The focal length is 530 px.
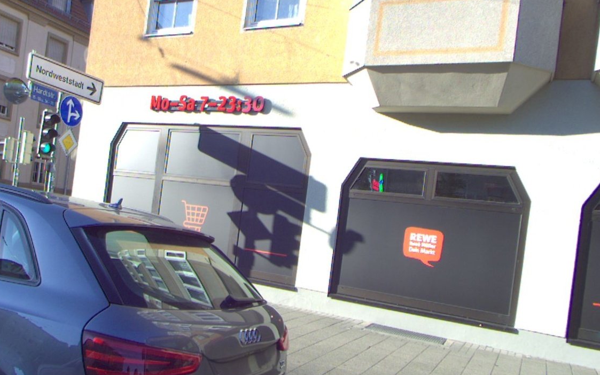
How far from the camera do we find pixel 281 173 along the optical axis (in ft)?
33.6

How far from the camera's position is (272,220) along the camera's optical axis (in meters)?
10.2

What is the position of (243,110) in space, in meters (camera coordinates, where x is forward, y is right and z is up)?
(10.62, -1.15, 1.47)

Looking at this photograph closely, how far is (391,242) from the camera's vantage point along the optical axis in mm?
9363

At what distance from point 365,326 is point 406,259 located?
130 centimetres

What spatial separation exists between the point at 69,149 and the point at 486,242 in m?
7.83

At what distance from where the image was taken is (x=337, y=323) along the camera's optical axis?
8716mm

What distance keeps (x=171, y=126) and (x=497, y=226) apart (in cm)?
667

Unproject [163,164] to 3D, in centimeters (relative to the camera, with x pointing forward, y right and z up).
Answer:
(1131, -299, 48)

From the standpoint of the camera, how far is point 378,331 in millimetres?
8587

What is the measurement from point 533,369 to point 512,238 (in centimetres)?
202

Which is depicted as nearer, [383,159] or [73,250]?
[73,250]

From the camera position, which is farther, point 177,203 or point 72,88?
point 177,203

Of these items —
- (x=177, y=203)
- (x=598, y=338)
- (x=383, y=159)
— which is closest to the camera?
(x=598, y=338)

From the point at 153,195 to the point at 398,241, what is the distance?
17.5ft

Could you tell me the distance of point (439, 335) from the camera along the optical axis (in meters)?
8.85

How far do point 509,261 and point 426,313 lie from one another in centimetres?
149

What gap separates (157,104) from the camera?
37.4 ft

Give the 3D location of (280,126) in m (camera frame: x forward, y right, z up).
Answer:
(10.29, -0.40, 1.12)

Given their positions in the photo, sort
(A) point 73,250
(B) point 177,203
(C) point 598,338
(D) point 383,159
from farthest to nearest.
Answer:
1. (B) point 177,203
2. (D) point 383,159
3. (C) point 598,338
4. (A) point 73,250

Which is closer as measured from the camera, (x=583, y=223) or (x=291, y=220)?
(x=583, y=223)

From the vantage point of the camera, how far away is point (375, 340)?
7.91 m

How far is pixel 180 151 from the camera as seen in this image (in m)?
11.2
